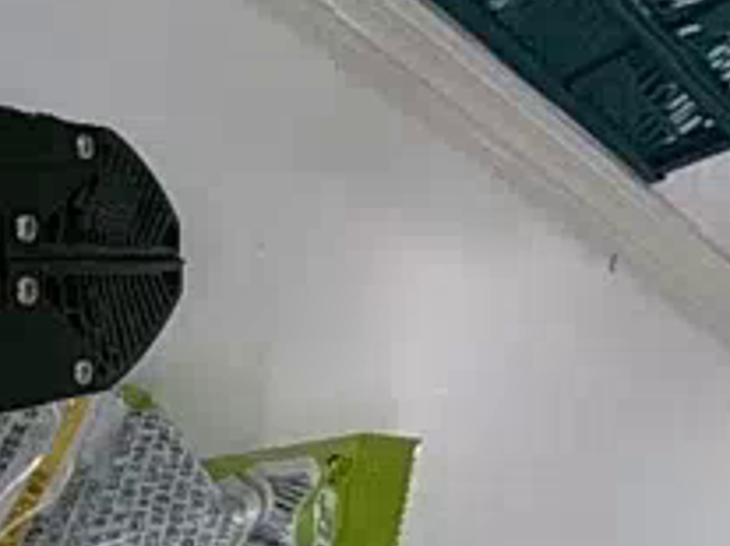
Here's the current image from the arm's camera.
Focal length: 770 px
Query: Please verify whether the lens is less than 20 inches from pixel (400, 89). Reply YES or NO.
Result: YES.
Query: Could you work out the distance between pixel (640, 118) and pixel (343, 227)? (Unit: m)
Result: 0.203 metres.
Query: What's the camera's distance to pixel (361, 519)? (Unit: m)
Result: 0.209 metres.
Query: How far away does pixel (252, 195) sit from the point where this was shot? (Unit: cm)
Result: 27.7 centimetres.
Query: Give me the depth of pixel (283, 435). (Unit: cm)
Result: 26.0 centimetres.
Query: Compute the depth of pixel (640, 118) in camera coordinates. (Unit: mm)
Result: 407 millimetres.
